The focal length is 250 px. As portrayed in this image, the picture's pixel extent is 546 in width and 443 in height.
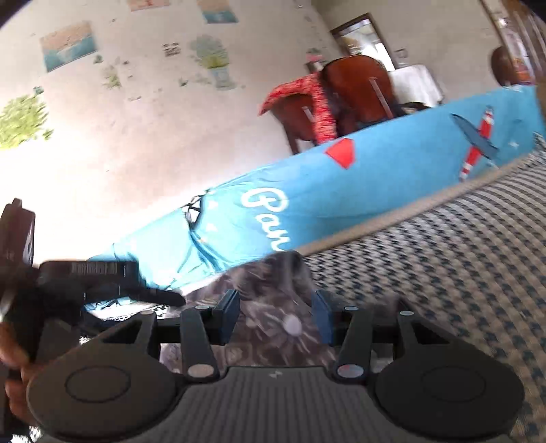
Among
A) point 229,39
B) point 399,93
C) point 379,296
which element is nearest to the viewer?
point 379,296

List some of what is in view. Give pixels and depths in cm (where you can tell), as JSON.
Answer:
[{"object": "red patterned cloth", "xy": [317, 106], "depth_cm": 107.2}, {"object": "garment", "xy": [273, 300]}, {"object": "dark wooden chair", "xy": [355, 92], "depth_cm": 94.9}]

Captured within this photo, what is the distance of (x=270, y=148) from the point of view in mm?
1533

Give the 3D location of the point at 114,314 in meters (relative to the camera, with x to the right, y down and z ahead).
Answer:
(-0.434, 0.214, 0.566)

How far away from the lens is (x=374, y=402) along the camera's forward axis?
44mm

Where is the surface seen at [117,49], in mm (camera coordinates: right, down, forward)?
(-848, -1006, 891)

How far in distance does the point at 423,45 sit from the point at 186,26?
2.72m

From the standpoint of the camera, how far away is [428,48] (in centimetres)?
200.3

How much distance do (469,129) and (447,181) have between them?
13.1cm

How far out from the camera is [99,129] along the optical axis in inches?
35.33

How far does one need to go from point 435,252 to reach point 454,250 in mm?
28

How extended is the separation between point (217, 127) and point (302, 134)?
49.1 cm

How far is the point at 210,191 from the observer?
0.52m

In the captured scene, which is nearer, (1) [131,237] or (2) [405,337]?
(2) [405,337]

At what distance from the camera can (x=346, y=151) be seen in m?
0.44

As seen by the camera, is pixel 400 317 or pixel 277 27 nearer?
pixel 400 317

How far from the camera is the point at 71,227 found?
0.84 m

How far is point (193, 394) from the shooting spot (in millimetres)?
47
